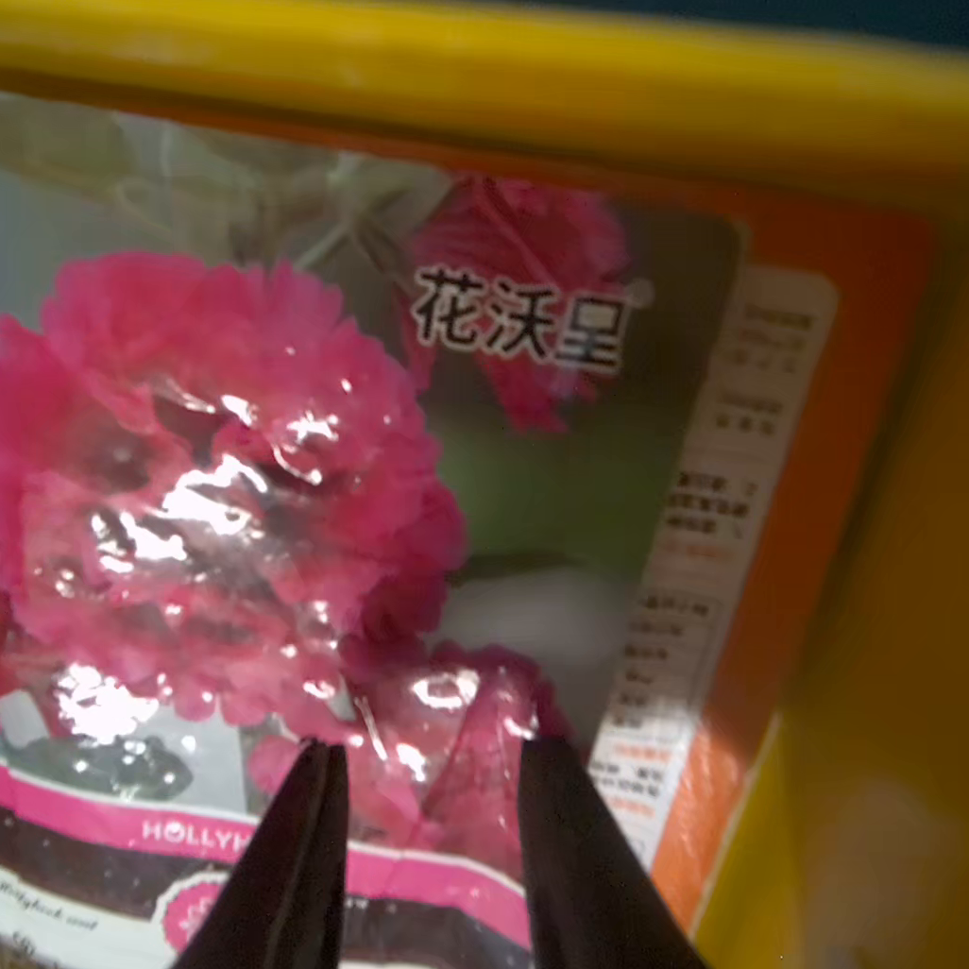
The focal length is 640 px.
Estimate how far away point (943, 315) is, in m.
0.083
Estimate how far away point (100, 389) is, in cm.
9.3
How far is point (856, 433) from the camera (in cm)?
8.6
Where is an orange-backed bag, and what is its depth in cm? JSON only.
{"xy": [784, 477], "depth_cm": 8.9}
